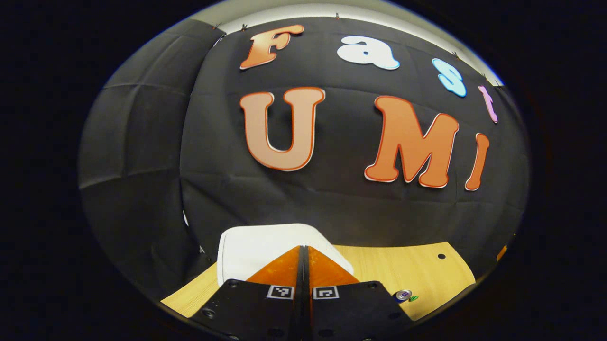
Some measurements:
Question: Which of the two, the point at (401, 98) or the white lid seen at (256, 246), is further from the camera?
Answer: the point at (401, 98)

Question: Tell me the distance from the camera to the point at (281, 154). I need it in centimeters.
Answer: 55.0 centimeters

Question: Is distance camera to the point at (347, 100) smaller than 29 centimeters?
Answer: no

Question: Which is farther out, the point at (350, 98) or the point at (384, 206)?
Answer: the point at (384, 206)

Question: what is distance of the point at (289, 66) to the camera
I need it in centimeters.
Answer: 46.6 centimeters

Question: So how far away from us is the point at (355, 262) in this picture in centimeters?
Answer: 53.3 centimeters

